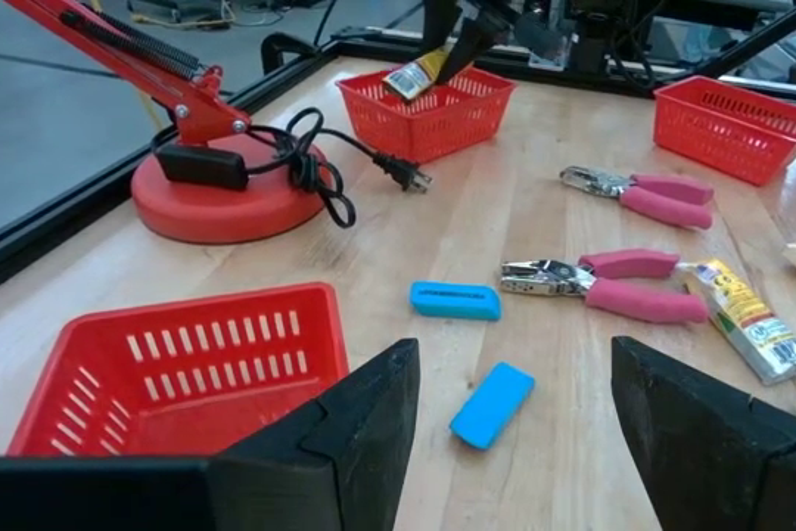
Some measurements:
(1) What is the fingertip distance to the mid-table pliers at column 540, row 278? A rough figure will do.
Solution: 9 in
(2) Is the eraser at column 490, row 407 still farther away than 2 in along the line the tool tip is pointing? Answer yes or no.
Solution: yes
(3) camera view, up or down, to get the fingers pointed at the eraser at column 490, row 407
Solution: down
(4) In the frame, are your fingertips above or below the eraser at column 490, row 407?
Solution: above
